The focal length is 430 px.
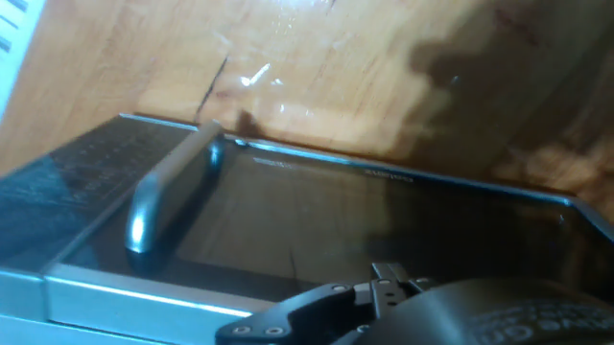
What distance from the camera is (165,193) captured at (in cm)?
24.4

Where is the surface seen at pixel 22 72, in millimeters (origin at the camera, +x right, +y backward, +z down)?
(-290, -433, -102)

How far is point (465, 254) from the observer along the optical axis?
0.932ft

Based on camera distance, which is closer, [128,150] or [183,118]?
[128,150]

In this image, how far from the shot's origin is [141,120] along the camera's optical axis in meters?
0.411

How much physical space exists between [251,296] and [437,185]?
252 mm

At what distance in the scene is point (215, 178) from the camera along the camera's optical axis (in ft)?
1.110

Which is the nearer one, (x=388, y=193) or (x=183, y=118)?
(x=388, y=193)

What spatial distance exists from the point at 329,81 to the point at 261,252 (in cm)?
22.3

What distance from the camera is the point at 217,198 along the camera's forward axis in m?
0.305

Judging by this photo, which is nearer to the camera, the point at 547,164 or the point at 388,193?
the point at 388,193

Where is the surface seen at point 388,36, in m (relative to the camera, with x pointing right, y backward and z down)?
(0.069, -0.403, -0.127)

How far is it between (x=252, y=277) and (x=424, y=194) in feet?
0.668

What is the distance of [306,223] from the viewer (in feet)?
0.952

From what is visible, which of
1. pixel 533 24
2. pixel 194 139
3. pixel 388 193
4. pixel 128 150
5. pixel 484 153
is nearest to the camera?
pixel 194 139

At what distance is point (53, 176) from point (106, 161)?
4.1cm

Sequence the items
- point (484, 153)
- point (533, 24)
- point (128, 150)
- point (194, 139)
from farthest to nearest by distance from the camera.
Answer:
point (484, 153)
point (533, 24)
point (128, 150)
point (194, 139)

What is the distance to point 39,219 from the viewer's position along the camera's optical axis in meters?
0.234

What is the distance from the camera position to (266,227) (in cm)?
28.0

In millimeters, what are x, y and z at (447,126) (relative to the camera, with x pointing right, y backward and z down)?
(134, -433, -48)

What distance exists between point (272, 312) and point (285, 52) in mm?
332

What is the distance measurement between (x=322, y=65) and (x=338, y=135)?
0.235 feet

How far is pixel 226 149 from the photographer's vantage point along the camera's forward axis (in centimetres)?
39.8
